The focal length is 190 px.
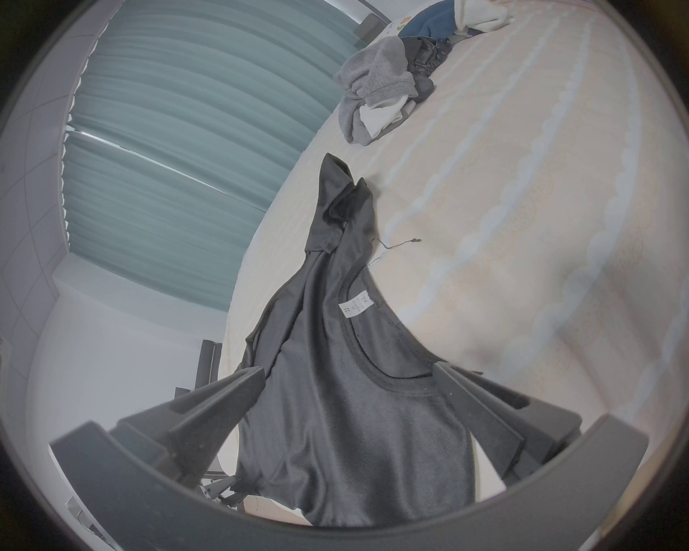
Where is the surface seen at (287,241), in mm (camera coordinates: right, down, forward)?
(-151, -93, 480)

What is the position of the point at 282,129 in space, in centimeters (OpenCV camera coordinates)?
(-45.1, -108.3, 111.2)

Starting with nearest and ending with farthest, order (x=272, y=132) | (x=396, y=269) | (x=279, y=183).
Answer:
(x=396, y=269), (x=272, y=132), (x=279, y=183)

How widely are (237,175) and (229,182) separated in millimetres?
91

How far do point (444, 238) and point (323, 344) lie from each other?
0.17m

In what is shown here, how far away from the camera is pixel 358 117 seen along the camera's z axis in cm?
30.1

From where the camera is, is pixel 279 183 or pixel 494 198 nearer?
pixel 494 198

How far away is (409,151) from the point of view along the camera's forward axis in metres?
0.20

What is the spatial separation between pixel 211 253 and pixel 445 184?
2.12 meters

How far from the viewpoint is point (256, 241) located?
108.0cm

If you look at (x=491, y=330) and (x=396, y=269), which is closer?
(x=491, y=330)

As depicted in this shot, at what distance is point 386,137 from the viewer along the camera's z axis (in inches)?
10.41

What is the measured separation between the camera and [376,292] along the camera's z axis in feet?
0.58

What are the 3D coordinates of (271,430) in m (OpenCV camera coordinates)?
(-0.114, 0.245, 0.231)

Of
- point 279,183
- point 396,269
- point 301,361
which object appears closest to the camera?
point 396,269

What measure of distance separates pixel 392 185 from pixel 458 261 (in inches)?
5.24

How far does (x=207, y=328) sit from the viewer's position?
2001mm

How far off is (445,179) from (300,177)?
67.9 cm

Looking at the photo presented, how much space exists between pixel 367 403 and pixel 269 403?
0.735ft

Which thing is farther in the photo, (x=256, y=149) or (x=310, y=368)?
(x=256, y=149)

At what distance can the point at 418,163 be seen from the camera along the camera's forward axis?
186 millimetres

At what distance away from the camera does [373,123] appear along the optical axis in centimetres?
26.2

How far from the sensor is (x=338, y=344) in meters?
0.19
